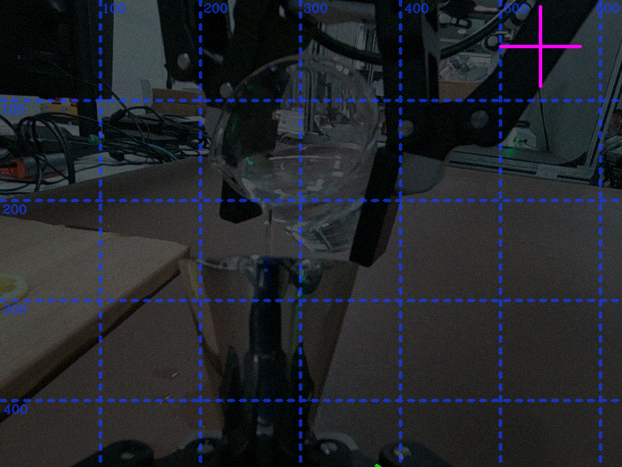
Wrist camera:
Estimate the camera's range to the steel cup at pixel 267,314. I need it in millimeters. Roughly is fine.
97 millimetres
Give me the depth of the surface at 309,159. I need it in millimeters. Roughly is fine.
177 millimetres
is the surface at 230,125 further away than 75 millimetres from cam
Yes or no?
yes
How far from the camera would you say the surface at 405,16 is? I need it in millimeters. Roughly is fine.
147 millimetres
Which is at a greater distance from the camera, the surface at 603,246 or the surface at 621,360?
the surface at 603,246
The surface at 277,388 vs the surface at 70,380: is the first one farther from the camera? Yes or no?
no
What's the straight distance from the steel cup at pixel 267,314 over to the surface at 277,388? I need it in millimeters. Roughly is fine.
18 millimetres
